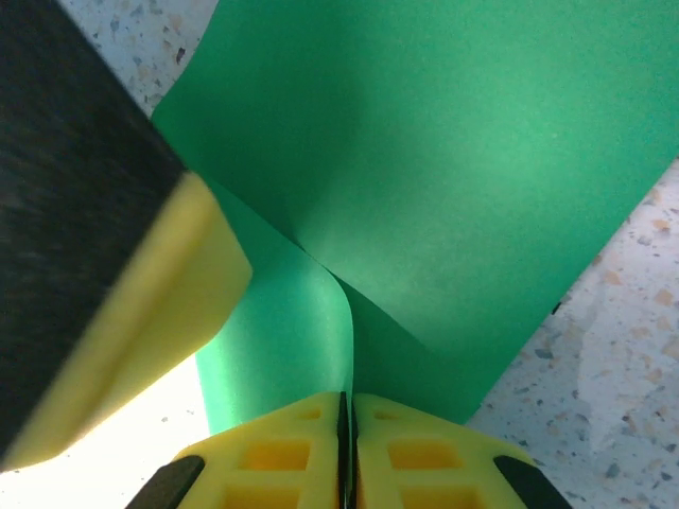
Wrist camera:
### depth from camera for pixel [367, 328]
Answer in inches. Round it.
Roughly 4 inches from the viewpoint.

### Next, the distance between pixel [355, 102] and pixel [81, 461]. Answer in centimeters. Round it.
~12 centimeters

